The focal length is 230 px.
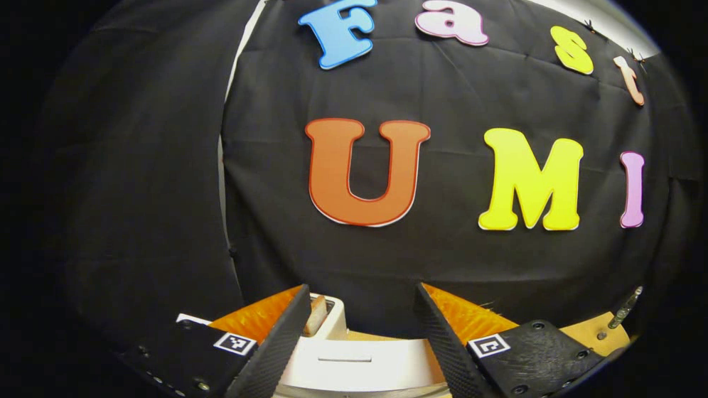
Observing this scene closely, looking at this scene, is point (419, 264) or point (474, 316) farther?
point (419, 264)

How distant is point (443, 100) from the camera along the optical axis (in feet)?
1.658

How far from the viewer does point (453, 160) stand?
522 mm

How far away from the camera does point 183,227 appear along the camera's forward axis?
0.492 metres

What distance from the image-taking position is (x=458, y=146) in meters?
0.514

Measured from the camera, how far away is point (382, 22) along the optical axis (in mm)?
485

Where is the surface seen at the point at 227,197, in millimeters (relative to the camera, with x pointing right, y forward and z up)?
(-396, 628, 1)

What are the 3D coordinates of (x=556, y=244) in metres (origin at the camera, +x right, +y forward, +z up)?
(0.588, 0.452, -0.163)

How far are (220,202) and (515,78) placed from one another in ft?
3.123

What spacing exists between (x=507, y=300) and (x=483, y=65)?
79.0 centimetres

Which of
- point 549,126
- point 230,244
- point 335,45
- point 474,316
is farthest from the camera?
point 230,244

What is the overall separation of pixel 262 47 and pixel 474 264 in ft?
3.340

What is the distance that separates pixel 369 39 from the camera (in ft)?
1.673

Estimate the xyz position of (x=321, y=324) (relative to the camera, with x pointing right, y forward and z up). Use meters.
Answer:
(-0.069, 0.384, -0.282)

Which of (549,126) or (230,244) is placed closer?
(549,126)

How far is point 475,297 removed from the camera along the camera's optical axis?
533mm

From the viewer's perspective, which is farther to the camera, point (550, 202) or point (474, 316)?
point (550, 202)

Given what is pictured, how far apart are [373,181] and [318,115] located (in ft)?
0.849

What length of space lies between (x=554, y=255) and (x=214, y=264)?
102.5cm

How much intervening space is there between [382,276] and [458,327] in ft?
1.752

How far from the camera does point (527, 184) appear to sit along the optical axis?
471mm

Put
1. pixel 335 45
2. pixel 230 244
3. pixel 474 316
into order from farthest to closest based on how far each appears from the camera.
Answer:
pixel 230 244, pixel 335 45, pixel 474 316

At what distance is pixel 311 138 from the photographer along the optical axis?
23.36 inches
